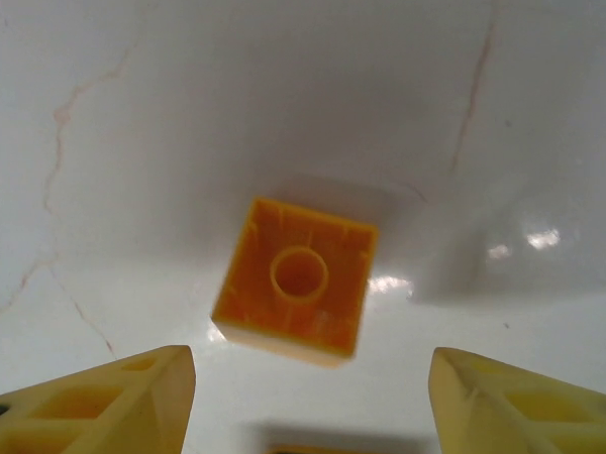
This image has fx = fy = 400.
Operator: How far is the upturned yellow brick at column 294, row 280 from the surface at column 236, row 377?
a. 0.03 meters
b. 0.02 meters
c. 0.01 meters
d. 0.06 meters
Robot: d
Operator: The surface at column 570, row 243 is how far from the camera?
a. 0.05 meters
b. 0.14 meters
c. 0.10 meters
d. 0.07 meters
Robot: c
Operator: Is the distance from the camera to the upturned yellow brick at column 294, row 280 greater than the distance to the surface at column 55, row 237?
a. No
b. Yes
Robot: a
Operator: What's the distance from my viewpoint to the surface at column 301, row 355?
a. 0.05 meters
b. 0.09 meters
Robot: b
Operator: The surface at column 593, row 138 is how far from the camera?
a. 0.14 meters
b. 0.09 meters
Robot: b
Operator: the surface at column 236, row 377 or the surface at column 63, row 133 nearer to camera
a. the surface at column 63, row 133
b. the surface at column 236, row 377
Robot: a
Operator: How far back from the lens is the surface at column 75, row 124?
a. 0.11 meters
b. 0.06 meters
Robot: a
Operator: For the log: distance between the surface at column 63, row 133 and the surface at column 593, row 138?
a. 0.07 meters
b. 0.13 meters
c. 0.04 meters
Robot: b
